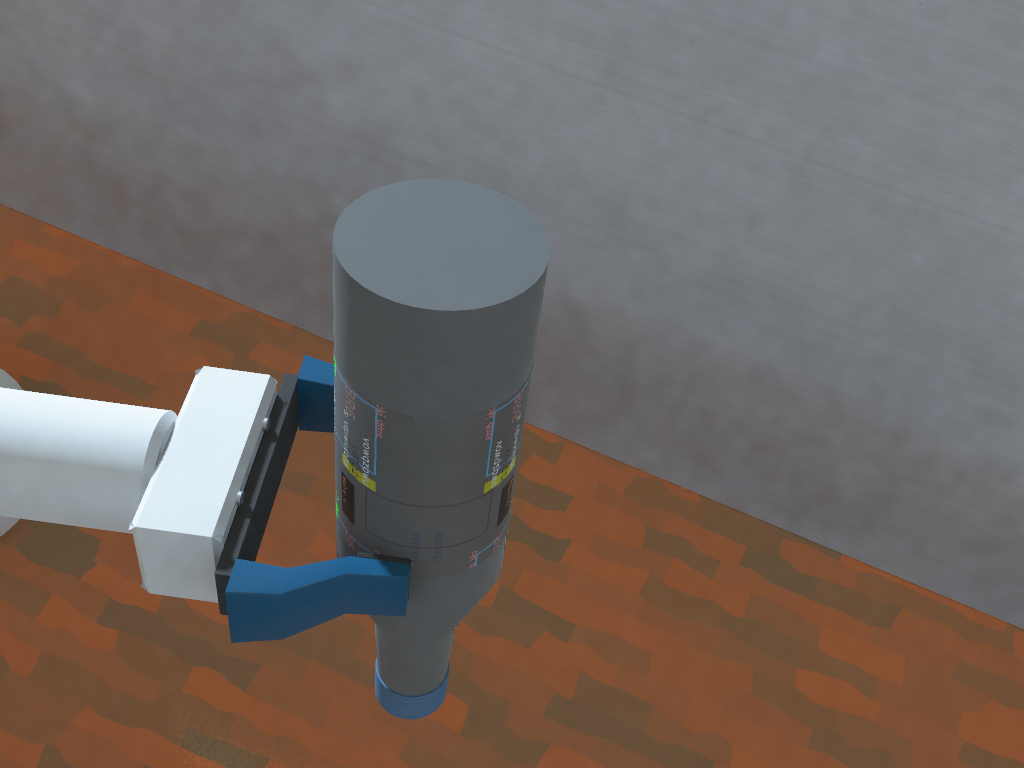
Operator: Is the surface at 819,393 more remote from the camera than the bottle at pixel 431,404?
Robot: Yes.
Operator: Given the surface at 927,196 and the surface at 274,477, return the one closer to the camera.
Robot: The nearer one is the surface at 274,477.
Operator: distance from camera to the surface at 839,281?
Robot: Roughly 70.5 cm from the viewpoint.
Operator: checking depth order, the surface at 144,545 or the surface at 17,520 nearer the camera?
Robot: The surface at 144,545, by the look of it.
